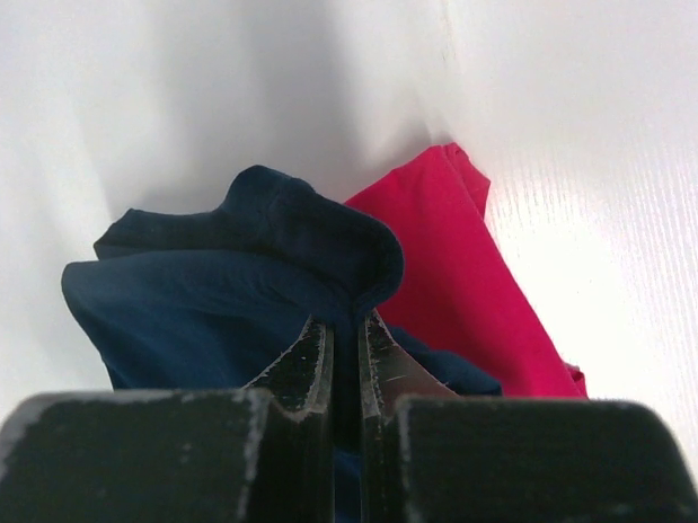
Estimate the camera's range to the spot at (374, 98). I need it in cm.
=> Looks like 29.9cm.
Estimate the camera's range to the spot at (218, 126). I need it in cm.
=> Looks like 32.3cm.
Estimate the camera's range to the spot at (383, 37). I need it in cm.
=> Looks like 29.2cm.
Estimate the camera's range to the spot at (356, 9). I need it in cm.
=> Looks like 29.2cm.
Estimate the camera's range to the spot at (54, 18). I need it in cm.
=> Looks like 33.5cm.
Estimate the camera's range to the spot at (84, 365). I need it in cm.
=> Looks like 38.2cm.
